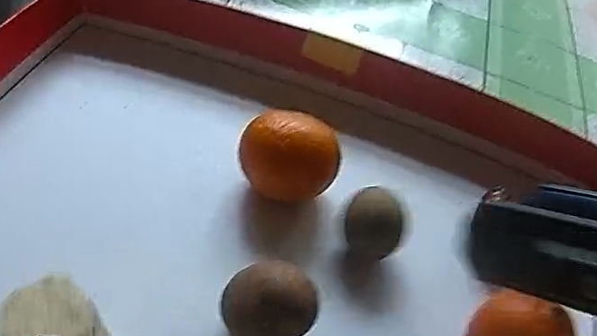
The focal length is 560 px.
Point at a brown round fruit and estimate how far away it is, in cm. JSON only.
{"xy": [267, 304], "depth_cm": 14.4}
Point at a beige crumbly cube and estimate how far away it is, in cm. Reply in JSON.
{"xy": [45, 309], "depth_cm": 13.2}
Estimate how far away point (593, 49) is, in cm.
29.4
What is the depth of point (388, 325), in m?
0.17
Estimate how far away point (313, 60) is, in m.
0.23
